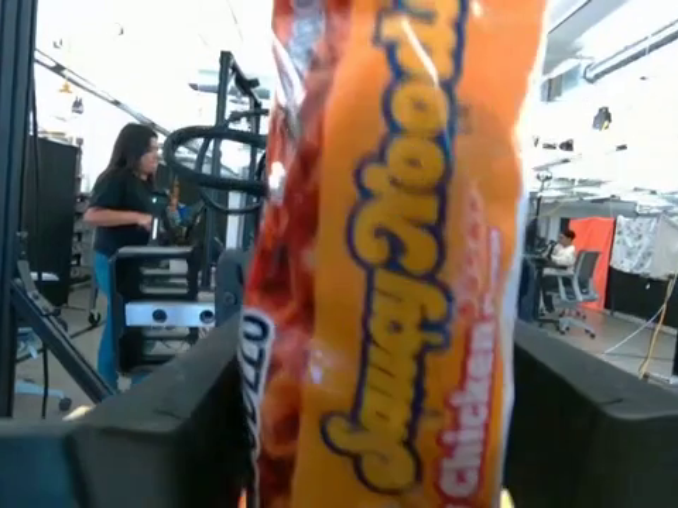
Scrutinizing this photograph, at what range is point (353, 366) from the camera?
66mm

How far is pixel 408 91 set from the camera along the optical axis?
0.064 m

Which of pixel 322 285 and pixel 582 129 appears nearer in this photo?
pixel 322 285

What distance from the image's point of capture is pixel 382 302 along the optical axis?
65mm

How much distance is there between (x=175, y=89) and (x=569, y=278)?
441.5 cm

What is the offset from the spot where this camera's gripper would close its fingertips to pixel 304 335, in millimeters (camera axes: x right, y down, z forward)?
(-8, -6, -43)

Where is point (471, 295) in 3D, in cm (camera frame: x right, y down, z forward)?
(1.8, 0.6, 6.4)

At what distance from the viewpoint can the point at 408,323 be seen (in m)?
0.065

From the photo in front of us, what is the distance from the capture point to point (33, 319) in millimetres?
534

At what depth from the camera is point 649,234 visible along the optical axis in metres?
4.406

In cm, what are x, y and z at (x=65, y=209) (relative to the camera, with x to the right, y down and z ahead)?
(-229.7, -37.3, 369.6)

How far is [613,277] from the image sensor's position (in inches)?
183.96

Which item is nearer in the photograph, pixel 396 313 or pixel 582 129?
pixel 396 313

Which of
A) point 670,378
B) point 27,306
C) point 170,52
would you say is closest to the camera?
point 27,306

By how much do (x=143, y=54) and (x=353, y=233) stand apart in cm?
489.6

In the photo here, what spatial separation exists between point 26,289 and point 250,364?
595mm

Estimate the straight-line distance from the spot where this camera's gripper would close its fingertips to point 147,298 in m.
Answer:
0.128

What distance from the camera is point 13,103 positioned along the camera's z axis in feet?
1.716

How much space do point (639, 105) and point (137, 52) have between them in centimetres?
477.3

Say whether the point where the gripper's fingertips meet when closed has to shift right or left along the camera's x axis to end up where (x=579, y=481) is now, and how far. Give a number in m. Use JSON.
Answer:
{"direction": "right", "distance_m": 0.030}

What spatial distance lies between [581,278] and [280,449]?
539.2 cm

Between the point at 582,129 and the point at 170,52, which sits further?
the point at 582,129

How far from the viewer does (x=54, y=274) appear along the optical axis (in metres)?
3.604

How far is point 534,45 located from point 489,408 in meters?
0.051

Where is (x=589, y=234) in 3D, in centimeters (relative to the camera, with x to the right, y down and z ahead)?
(253.7, -19.4, 481.1)

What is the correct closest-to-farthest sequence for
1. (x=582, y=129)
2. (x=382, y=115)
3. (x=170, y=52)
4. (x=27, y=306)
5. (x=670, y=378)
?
(x=382, y=115), (x=27, y=306), (x=670, y=378), (x=170, y=52), (x=582, y=129)

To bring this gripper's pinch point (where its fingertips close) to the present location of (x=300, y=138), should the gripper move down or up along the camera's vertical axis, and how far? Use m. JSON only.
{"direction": "up", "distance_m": 0.035}
